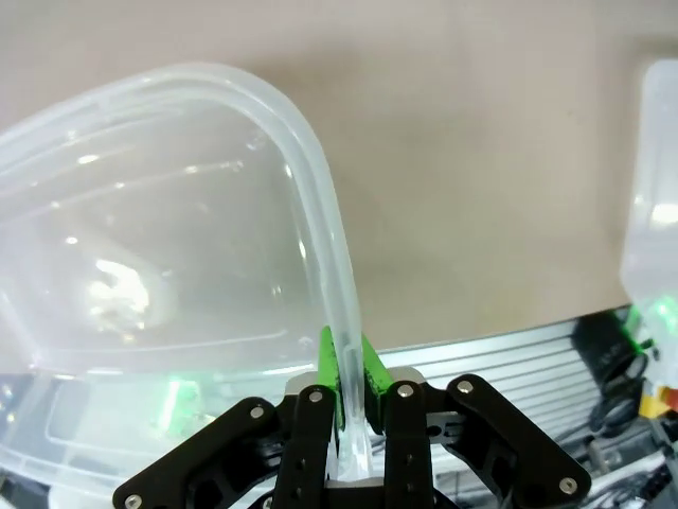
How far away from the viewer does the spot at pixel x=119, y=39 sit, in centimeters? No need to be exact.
15
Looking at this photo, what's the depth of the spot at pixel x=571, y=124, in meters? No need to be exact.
0.18
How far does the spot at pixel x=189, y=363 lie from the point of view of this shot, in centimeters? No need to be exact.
25
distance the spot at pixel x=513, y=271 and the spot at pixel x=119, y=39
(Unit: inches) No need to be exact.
11
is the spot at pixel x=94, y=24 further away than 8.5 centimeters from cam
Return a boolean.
True
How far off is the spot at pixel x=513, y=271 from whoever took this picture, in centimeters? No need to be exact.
24
